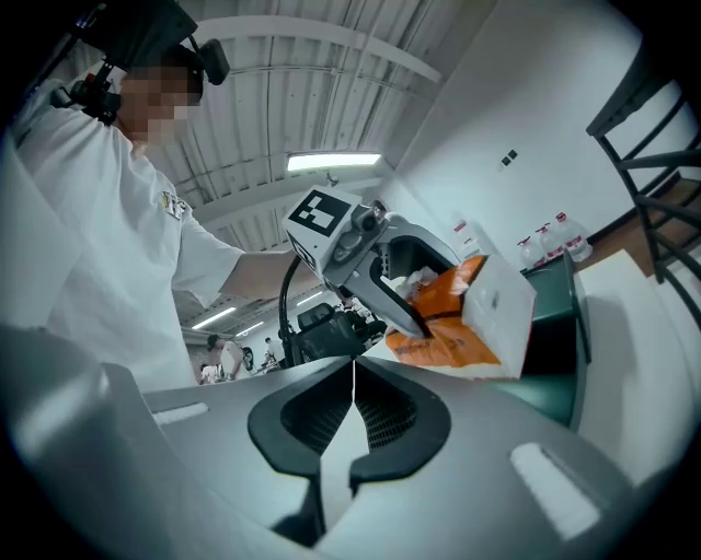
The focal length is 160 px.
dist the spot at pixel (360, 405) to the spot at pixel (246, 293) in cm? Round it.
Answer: 30 centimeters.
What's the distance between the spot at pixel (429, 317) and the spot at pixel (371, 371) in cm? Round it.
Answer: 7 centimeters.
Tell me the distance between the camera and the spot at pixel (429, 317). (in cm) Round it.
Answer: 13 centimeters.
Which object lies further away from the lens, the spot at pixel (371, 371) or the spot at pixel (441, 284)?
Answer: The spot at pixel (441, 284).
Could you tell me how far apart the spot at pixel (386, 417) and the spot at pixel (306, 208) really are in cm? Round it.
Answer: 19 centimeters.
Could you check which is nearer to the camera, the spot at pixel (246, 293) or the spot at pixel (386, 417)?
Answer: The spot at pixel (386, 417).
